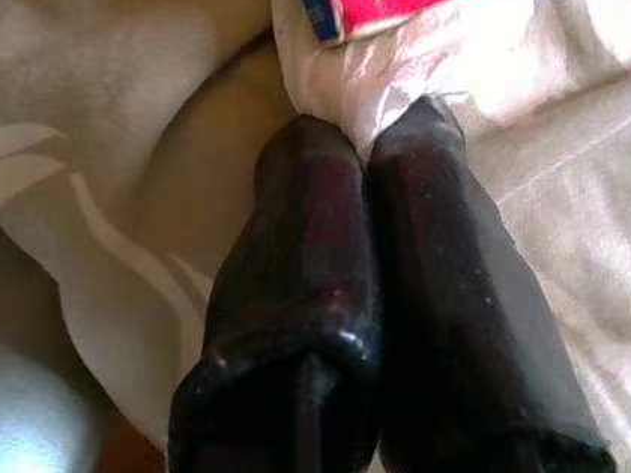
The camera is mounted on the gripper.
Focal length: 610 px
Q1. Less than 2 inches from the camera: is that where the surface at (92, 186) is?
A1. No

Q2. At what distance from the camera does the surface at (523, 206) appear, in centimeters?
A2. 9.8 centimeters

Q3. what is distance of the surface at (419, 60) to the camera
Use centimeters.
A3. 8.8 centimeters

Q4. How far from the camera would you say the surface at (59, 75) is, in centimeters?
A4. 8.7 centimeters

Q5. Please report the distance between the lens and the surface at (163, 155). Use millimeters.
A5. 94 millimeters

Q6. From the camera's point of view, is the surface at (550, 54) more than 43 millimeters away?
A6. Yes

